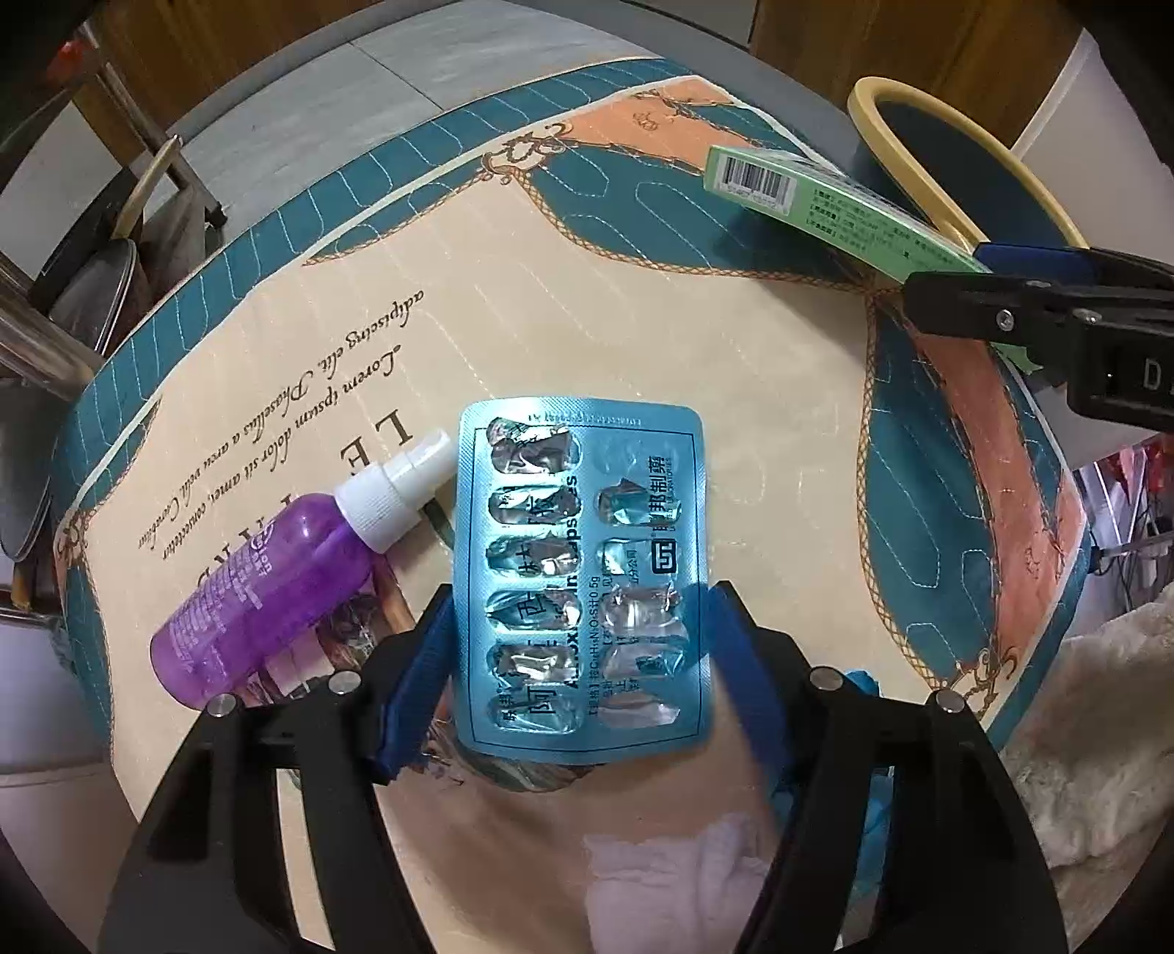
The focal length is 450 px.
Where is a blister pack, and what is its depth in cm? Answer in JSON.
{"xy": [580, 573], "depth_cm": 10.9}
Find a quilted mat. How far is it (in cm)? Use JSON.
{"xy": [661, 331], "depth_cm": 14.3}
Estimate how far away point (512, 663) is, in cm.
10.3
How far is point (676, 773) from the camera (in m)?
0.108
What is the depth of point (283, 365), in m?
0.144
